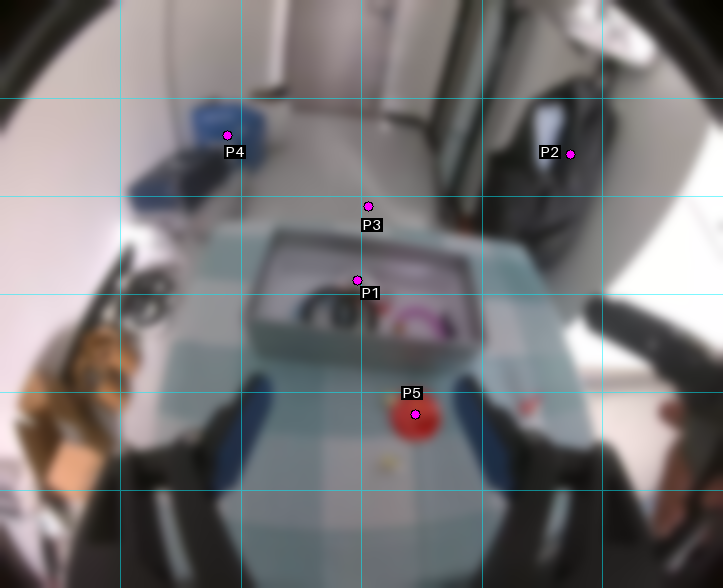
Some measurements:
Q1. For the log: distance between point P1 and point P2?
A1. About 432 millimeters.

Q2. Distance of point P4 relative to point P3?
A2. About 733 millimeters.

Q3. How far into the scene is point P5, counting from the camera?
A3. About 210 millimeters.

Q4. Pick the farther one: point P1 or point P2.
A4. Point P2.

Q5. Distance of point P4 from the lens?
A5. About 960 millimeters.

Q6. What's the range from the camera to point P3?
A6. About 1105 millimeters.

